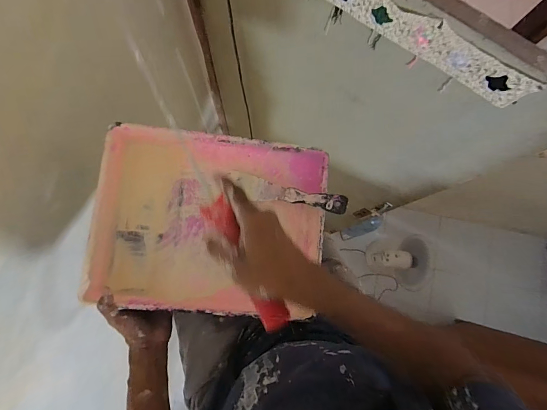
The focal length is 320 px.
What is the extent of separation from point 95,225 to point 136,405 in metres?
0.256

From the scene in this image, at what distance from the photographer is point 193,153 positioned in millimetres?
549

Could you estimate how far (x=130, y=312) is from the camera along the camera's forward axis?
470 millimetres

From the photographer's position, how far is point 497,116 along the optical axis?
586 millimetres

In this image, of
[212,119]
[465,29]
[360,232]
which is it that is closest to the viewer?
[465,29]

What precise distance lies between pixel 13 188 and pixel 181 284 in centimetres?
28.0

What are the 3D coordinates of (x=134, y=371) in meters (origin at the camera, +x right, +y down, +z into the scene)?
(-0.195, 0.233, 0.450)

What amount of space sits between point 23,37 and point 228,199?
37.2 centimetres

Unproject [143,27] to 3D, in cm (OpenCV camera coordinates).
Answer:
(-28.2, -38.5, 69.6)

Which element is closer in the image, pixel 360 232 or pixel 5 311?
pixel 5 311

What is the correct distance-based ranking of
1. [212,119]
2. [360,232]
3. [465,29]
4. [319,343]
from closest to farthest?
[319,343] → [465,29] → [212,119] → [360,232]

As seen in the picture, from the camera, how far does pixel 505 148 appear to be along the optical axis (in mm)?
631

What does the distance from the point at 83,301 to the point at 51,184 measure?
206 millimetres

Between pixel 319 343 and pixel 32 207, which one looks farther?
pixel 32 207

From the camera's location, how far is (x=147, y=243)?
0.557 m

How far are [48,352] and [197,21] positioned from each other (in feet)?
3.040

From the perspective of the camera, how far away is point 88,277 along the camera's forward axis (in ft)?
1.551

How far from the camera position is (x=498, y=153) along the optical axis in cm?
65.7

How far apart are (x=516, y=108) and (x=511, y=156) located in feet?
0.443

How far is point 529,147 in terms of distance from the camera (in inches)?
22.82

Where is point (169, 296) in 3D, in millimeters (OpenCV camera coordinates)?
(-170, 149, 523)

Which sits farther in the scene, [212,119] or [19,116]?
[212,119]

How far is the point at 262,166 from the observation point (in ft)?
1.816
